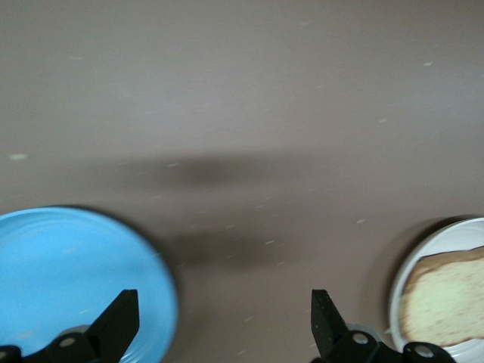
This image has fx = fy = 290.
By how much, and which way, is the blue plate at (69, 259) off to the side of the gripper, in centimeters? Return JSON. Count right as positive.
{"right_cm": -15.2}
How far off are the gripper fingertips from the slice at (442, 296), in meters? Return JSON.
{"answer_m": 0.297}
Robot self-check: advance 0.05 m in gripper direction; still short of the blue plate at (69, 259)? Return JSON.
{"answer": true}
